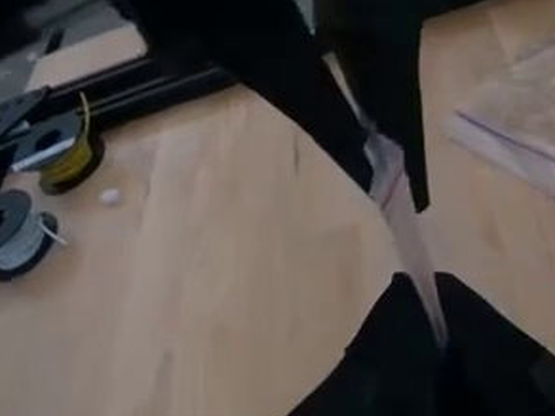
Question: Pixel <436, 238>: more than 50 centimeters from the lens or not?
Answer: no

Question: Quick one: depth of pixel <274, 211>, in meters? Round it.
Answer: Roughly 0.44 meters.

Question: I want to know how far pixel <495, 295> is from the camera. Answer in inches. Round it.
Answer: Maybe 13 inches.

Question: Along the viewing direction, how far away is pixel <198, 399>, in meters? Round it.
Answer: 0.38 meters or so.

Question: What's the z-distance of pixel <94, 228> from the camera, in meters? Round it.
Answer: That's 0.52 meters.

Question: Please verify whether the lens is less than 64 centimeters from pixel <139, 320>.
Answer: yes

